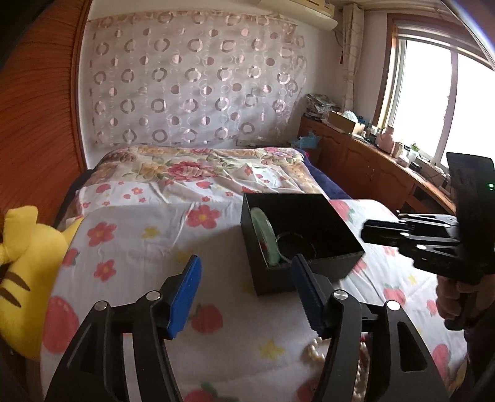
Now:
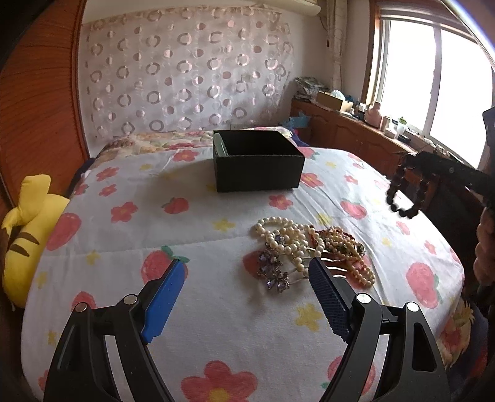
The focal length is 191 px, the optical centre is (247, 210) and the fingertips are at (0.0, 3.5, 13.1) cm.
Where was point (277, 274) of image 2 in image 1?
out of view
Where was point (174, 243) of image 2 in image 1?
[215, 379]
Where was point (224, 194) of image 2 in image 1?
[265, 298]
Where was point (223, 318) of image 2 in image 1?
out of view
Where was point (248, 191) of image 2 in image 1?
[293, 291]
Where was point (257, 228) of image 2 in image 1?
[309, 352]
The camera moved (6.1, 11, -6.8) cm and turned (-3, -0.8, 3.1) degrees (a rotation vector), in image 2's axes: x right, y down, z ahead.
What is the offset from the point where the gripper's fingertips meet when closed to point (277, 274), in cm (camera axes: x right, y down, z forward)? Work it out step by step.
In image 1: out of view, so can't triangulate
Depth by eye: about 16.7 cm
Right of the camera: about 2.8 cm
Down from the camera: about 5.9 cm
From the fingertips = (right, down, depth) - fingertips = (2.8, 5.9, 16.7) - (0.0, 3.5, 13.1) = (2.8, 2.4, 3.6) cm
Is that point where the fingertips would close? no
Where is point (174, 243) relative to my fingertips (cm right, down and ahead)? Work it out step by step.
In image 1: (215, 379)
Lens distortion: too large to triangulate
Depth by eye: about 19.4 cm
Right of the camera: about -8.0 cm
Down from the camera: about 3.6 cm
From the fingertips = (right, down, depth) - fingertips = (-8.0, 3.6, 19.4) - (0.0, 3.5, 13.1) = (-8.0, 0.1, 6.3) cm
Is that point where the fingertips would close? no
